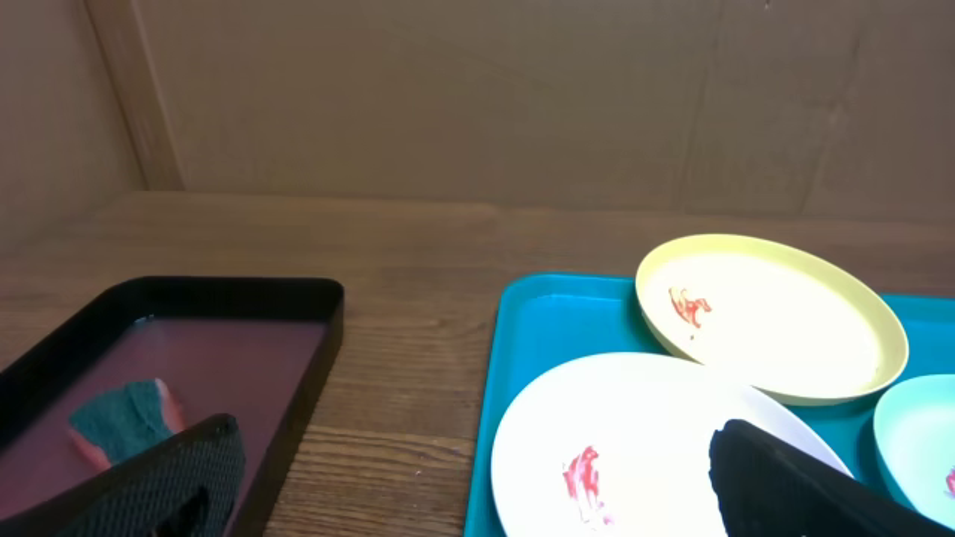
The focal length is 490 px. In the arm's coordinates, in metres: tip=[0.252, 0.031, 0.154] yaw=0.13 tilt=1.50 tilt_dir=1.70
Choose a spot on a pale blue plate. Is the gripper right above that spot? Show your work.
Pale blue plate: pixel (918, 433)
Where the gripper would land: below the image
Offset right in the image: about 0.266 m
Offset up in the image: about 0.138 m
Image right, in the arm's axes = (cos(yaw), sin(yaw)) = (cos(0.13), sin(0.13)) = (0.992, 0.130)
Image up, in the arm's axes = (-sin(yaw), cos(yaw)) = (-0.130, 0.992)
Move = offset right * image right + offset up * image up = 0.266 * (0.992, 0.130) + 0.138 * (-0.130, 0.992) = (0.246, 0.171) m
Target = tip + move = (0.252, 0.031) + (0.246, 0.171) = (0.498, 0.202) m
Length of the move = sqrt(0.246^2 + 0.171^2) = 0.300 m
Lined up (within 0.02 m)? 0.300 >= 0.02, so no
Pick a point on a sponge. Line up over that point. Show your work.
Sponge: pixel (111, 422)
Where the gripper would land: below the image
Offset right in the image: about -0.204 m
Offset up in the image: about 0.122 m
Image right, in the arm's axes = (cos(yaw), sin(yaw)) = (cos(0.13), sin(0.13)) = (0.992, 0.130)
Image up, in the arm's axes = (-sin(yaw), cos(yaw)) = (-0.130, 0.992)
Move = offset right * image right + offset up * image up = -0.204 * (0.992, 0.130) + 0.122 * (-0.130, 0.992) = (-0.218, 0.095) m
Target = tip + move = (0.252, 0.031) + (-0.218, 0.095) = (0.034, 0.126) m
Length of the move = sqrt((-0.218)^2 + 0.095^2) = 0.238 m
Lined up before the move (within 0.02 m)? 0.238 >= 0.02, so no
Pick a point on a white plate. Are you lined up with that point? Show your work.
White plate: pixel (642, 418)
Where the gripper would land: below the image
Offset right in the image: about 0.106 m
Offset up in the image: about 0.155 m
Image right, in the arm's axes = (cos(yaw), sin(yaw)) = (cos(0.13), sin(0.13)) = (0.992, 0.130)
Image up, in the arm's axes = (-sin(yaw), cos(yaw)) = (-0.130, 0.992)
Move = offset right * image right + offset up * image up = 0.106 * (0.992, 0.130) + 0.155 * (-0.130, 0.992) = (0.085, 0.168) m
Target = tip + move = (0.252, 0.031) + (0.085, 0.168) = (0.337, 0.199) m
Length of the move = sqrt(0.085^2 + 0.168^2) = 0.188 m
Lined up (within 0.02 m)? 0.188 >= 0.02, so no
